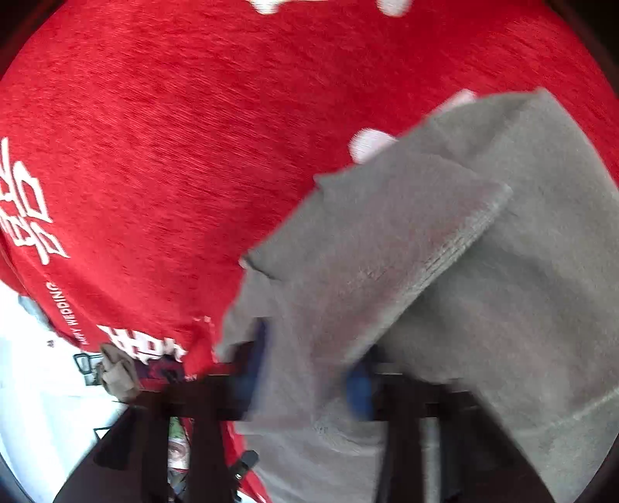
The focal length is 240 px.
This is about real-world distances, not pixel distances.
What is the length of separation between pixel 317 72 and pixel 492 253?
0.491 feet

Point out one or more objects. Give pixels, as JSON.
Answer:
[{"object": "sleeve", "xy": [379, 240]}, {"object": "sweater", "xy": [522, 310]}]

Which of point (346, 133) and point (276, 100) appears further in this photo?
point (346, 133)

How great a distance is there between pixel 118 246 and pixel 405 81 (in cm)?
33.0

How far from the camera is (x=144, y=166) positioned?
0.15 meters

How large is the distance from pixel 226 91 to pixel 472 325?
0.641 feet

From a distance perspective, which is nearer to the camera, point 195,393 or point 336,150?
point 195,393

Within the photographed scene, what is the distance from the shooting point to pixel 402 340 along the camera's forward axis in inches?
4.84

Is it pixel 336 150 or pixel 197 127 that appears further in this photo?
pixel 336 150

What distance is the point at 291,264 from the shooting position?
219 millimetres

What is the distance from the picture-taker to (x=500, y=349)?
8.1 centimetres

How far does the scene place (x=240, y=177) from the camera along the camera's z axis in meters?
0.19

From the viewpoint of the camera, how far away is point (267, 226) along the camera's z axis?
0.25 m

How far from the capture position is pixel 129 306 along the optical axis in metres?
0.36

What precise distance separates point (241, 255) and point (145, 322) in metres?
0.35

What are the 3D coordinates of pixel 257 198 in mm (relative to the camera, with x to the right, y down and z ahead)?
(-45, -60, 214)

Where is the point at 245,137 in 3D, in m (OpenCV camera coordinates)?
(-0.044, -0.092, 0.155)

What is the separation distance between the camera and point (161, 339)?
20.68 inches
